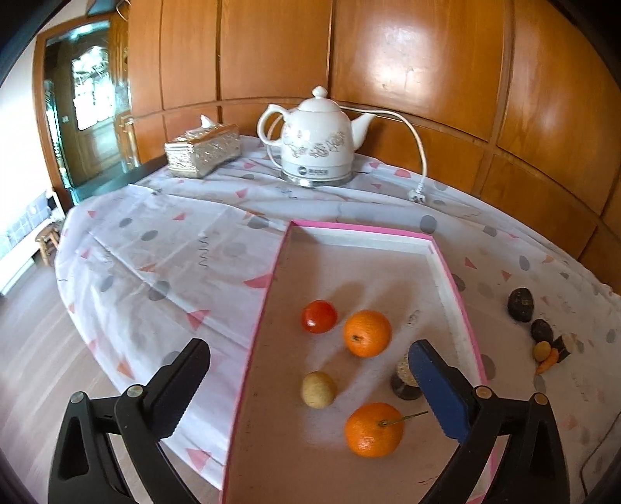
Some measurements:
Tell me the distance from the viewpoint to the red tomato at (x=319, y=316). 197 mm
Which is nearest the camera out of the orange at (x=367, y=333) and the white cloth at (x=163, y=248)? The orange
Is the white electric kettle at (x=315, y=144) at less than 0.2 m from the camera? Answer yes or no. No
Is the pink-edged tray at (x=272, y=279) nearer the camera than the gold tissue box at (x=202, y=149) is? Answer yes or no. Yes
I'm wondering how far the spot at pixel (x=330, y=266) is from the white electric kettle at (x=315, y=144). 249 mm
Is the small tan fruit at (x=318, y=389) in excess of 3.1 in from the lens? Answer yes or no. Yes
